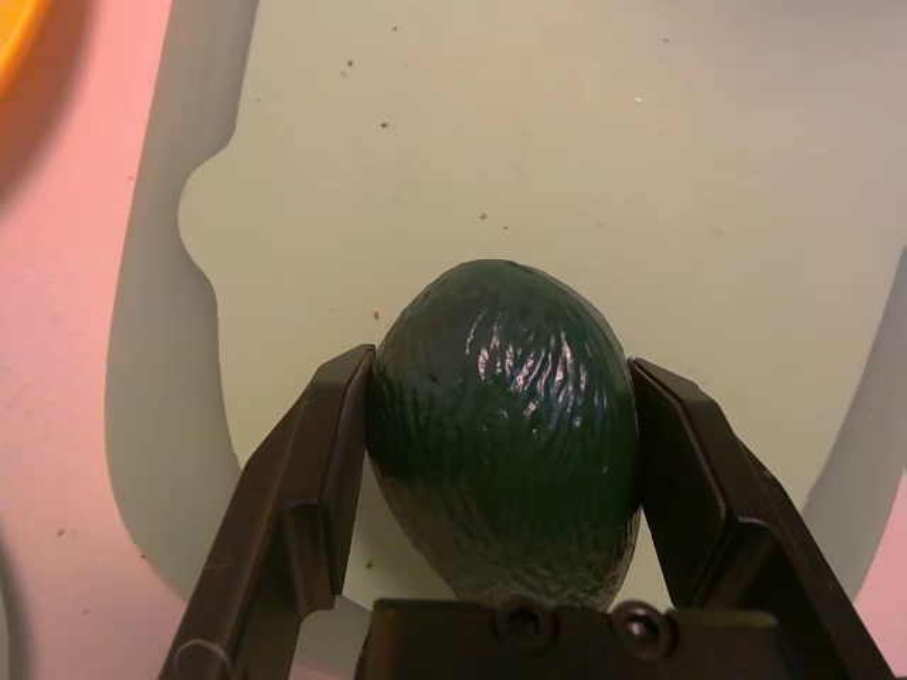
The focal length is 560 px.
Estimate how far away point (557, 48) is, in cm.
16.1
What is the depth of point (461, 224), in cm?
16.2
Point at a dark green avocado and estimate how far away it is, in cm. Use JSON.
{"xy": [502, 432], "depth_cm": 9.9}
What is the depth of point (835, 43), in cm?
16.4
